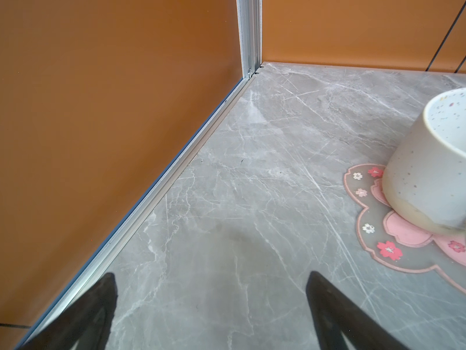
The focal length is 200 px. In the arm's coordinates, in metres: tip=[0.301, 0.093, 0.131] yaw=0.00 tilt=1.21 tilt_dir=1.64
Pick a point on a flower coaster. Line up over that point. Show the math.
Flower coaster: pixel (414, 250)
Spot straight below the gripper: (233, 322)
Gap right in the picture ≈ 0.176 m
Gap up in the picture ≈ 0.045 m
Picture right, in the arm's axes = (cos(yaw), sin(yaw)) = (cos(0.00), sin(0.00)) = (1.000, 0.000)
Picture up, in the arm's axes = (-sin(yaw), cos(yaw)) = (0.000, 1.000)
Move = gap right × picture right + gap up × picture up = 0.176 × (1.000, 0.000) + 0.045 × (0.000, 1.000) = (0.176, 0.045) m
Target = tip + move = (0.301, 0.093) + (0.176, 0.045) = (0.477, 0.138) m
Length of the move = √(0.176² + 0.045²) = 0.182 m
Lined up already (within 0.02 m)? 0.182 ≥ 0.02, so no
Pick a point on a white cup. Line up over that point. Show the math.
White cup: pixel (441, 173)
Spot straight below the gripper: (233, 322)
Gap right in the picture ≈ 0.168 m
Gap up in the picture ≈ 0.070 m
Picture right, in the arm's axes = (cos(yaw), sin(yaw)) = (cos(0.00), sin(0.00)) = (1.000, 0.000)
Picture up, in the arm's axes = (-sin(yaw), cos(yaw)) = (0.000, 1.000)
Move = gap right × picture right + gap up × picture up = 0.168 × (1.000, 0.000) + 0.070 × (0.000, 1.000) = (0.168, 0.070) m
Target = tip + move = (0.301, 0.093) + (0.168, 0.070) = (0.469, 0.163) m
Length of the move = √(0.168² + 0.070²) = 0.182 m
Lined up already (within 0.02 m)? 0.182 ≥ 0.02, so no
